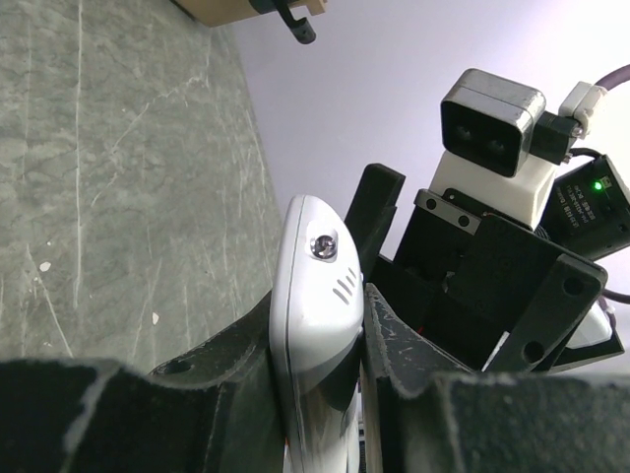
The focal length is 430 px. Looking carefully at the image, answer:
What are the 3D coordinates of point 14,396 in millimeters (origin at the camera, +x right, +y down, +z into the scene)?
(-24, 13, 35)

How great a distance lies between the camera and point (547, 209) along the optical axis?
249 millimetres

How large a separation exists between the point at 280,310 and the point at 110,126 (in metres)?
0.330

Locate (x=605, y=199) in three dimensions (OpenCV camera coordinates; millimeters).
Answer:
(167, -21, 231)

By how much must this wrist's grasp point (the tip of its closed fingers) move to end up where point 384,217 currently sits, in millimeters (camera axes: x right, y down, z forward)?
(31, -28, 71)

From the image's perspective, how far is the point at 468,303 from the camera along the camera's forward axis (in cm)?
21.2

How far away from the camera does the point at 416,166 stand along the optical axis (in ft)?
2.424

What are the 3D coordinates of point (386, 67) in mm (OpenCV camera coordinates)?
(124, -292, 728)

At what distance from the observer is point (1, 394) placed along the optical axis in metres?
0.035

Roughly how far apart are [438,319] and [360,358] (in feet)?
0.448

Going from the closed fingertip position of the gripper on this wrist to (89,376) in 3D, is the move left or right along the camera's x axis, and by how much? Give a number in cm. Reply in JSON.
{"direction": "left", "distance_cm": 2.4}

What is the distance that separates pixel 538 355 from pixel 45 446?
189 millimetres

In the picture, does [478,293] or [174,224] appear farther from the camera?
[174,224]

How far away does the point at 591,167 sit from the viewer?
0.240 metres

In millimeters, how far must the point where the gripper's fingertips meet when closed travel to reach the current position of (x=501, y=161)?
108

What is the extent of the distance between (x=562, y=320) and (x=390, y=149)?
60.3 cm

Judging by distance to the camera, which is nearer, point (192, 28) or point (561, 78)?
point (192, 28)

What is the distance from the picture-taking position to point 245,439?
7.3 cm

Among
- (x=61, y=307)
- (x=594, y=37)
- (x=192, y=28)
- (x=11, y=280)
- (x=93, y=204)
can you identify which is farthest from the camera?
(x=594, y=37)

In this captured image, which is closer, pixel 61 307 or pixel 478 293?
pixel 478 293

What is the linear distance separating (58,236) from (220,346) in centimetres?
24.2

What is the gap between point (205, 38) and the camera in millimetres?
610

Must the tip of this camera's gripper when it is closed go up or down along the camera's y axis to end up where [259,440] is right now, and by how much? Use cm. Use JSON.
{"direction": "down", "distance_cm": 2.2}

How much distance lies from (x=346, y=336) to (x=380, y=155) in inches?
26.89

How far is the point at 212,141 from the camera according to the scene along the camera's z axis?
1.811 feet

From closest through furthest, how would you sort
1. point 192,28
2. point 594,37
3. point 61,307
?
1. point 61,307
2. point 192,28
3. point 594,37

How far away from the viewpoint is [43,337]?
25.5cm
